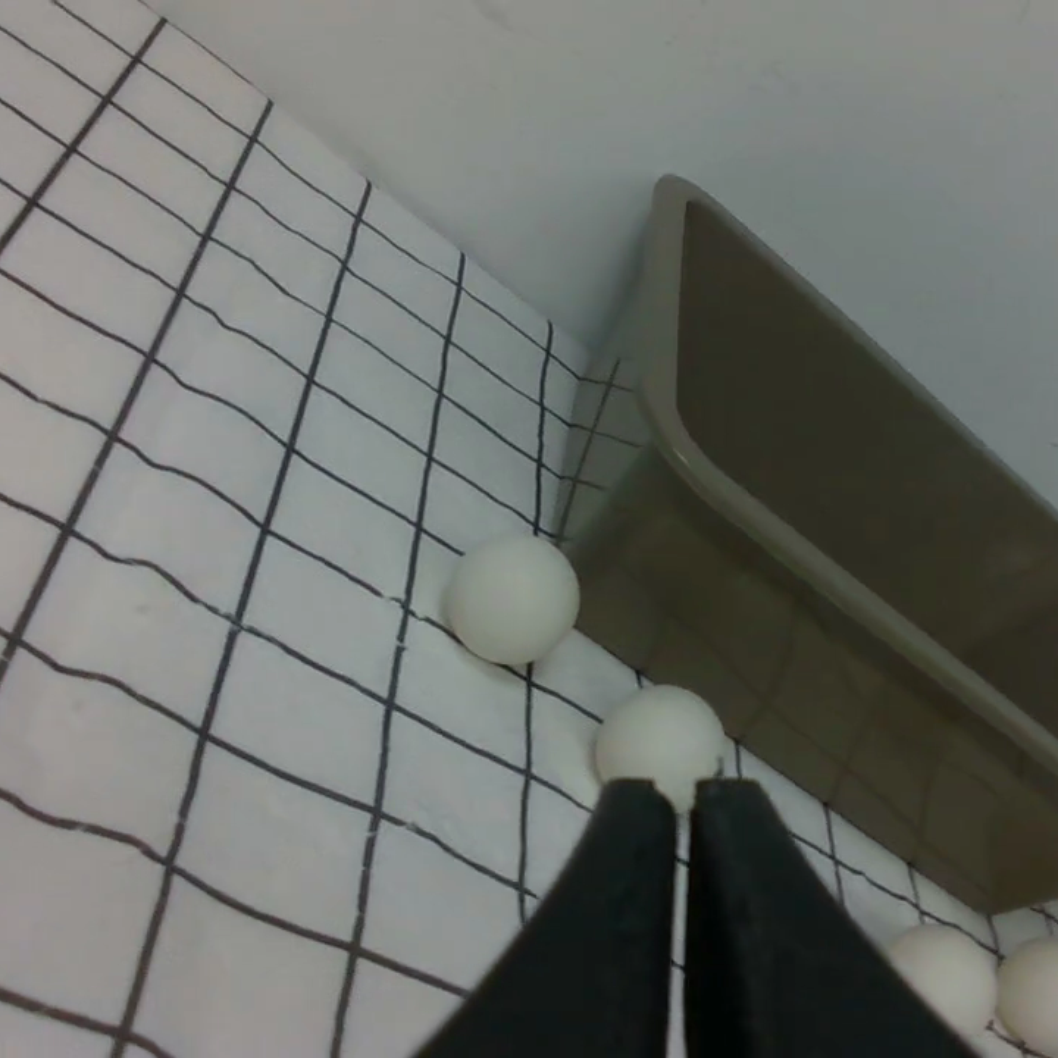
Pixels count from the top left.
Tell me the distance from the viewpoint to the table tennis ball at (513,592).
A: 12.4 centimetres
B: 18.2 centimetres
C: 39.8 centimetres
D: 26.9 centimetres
C: 39.8 centimetres
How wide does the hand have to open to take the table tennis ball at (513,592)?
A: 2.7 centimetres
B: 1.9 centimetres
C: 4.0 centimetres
C: 4.0 centimetres
